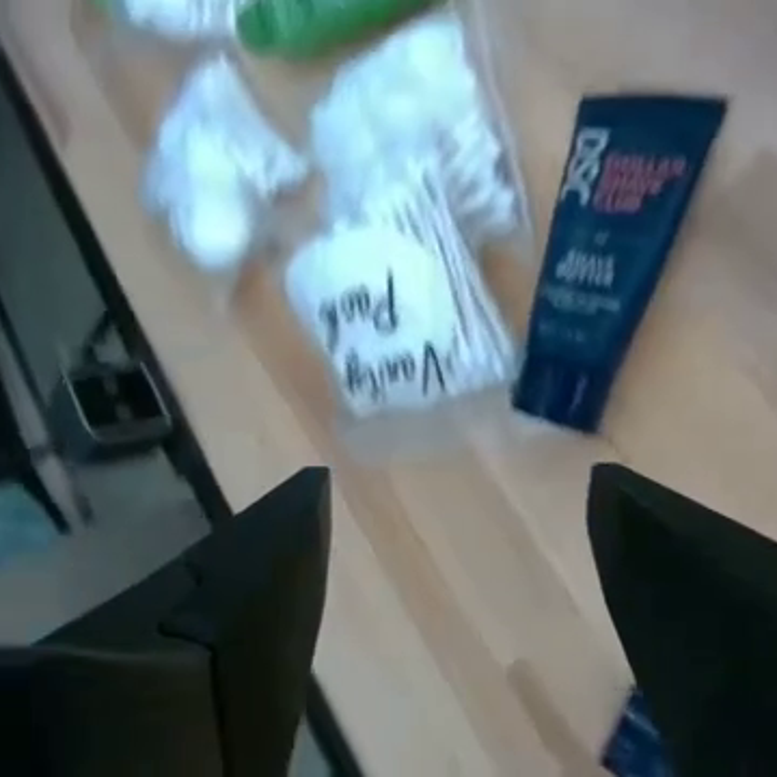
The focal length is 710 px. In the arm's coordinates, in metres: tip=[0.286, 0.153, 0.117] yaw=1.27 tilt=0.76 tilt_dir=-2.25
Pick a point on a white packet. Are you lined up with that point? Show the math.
White packet: pixel (383, 326)
Where the gripper would land if lowered straight down: (738, 420)
Offset right in the image: about -0.108 m
Offset up in the image: about 0.025 m
Image right, in the arm's axes = (cos(yaw), sin(yaw)) = (cos(1.27), sin(1.27)) = (0.296, 0.955)
Image up, in the arm's axes = (-sin(yaw), cos(yaw)) = (-0.955, 0.296)
Move = offset right * image right + offset up * image up = -0.108 * (0.296, 0.955) + 0.025 * (-0.955, 0.296) = (-0.056, -0.096) m
Goal = tip + move = (0.286, 0.153) + (-0.056, -0.096) = (0.230, 0.057) m
Length of the move = sqrt((-0.056)^2 + (-0.096)^2) = 0.111 m
Lined up (within 0.02 m)? 0.111 >= 0.02, so no
